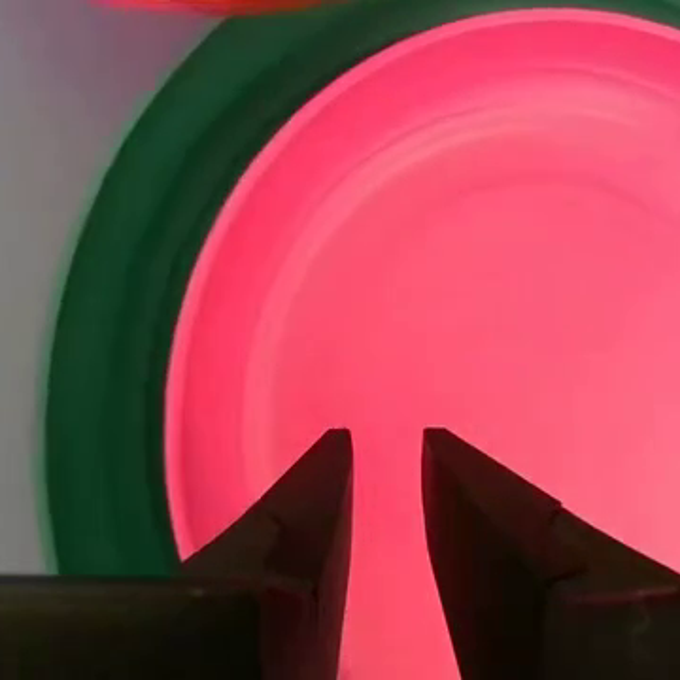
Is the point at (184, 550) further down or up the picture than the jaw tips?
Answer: Down
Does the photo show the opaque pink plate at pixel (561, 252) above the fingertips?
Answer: Yes
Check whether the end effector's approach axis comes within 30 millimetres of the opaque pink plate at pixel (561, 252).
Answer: No
